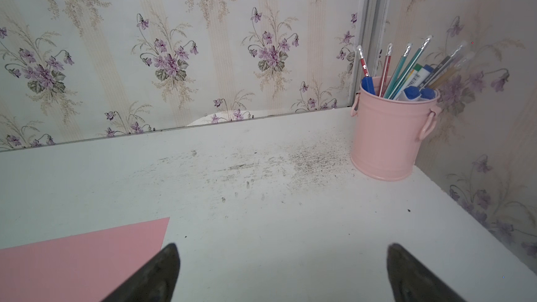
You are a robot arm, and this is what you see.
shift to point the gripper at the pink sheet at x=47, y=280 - 0.236 m left; 0.129 m down.
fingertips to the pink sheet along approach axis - 0.063 m.
